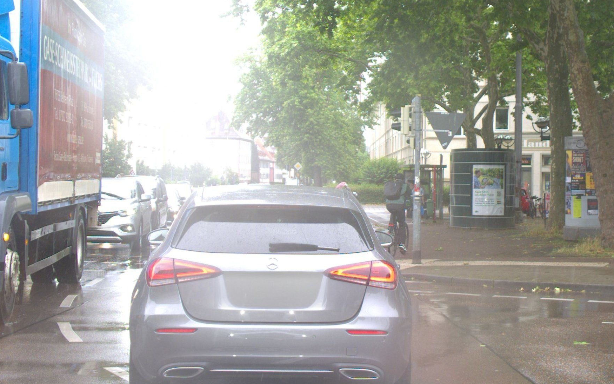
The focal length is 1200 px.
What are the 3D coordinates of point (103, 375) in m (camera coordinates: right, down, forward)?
(-1.16, 1.04, 6.85)

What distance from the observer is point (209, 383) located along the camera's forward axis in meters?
6.89

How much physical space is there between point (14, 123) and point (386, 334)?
6434 mm

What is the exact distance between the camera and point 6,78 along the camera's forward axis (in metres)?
13.0

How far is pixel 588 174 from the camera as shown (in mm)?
31406

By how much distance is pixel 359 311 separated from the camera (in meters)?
6.93

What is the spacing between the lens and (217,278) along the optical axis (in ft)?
22.7

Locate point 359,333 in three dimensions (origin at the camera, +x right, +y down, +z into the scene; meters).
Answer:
(0.30, 0.81, 6.93)

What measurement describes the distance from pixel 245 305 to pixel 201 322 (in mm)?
272

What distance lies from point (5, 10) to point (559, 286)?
33.7ft

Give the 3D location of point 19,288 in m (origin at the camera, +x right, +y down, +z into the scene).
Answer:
(-2.86, 0.95, 11.98)

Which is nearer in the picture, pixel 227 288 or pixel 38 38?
pixel 227 288

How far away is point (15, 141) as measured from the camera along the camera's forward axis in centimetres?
1111

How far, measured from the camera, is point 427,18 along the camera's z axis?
140ft

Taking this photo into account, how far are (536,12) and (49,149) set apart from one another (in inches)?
1144

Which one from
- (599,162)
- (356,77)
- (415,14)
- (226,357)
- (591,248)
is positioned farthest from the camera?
(356,77)

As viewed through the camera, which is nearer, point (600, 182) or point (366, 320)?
point (366, 320)

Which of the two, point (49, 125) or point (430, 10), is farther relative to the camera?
point (430, 10)

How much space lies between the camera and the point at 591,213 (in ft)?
103

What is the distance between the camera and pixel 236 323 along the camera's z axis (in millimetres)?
6941

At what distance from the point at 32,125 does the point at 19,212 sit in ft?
3.45

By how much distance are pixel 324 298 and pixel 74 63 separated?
7348 millimetres

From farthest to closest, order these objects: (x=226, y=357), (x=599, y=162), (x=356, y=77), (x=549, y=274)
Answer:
(x=356, y=77) > (x=599, y=162) > (x=549, y=274) > (x=226, y=357)
